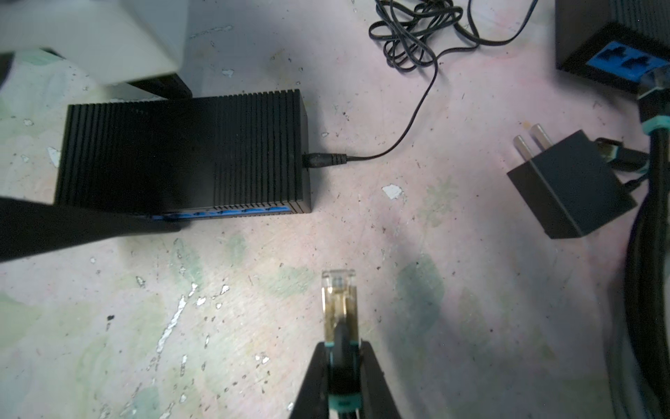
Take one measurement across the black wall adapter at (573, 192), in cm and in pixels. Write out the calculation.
True size ≈ 7.5 cm
Edge pixels: (531, 128), (597, 228)
Apparent size = sqrt((597 - 531)^2 + (228 - 128)^2) = 120 px
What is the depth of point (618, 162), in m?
0.145
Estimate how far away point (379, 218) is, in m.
0.157
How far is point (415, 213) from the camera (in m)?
0.157
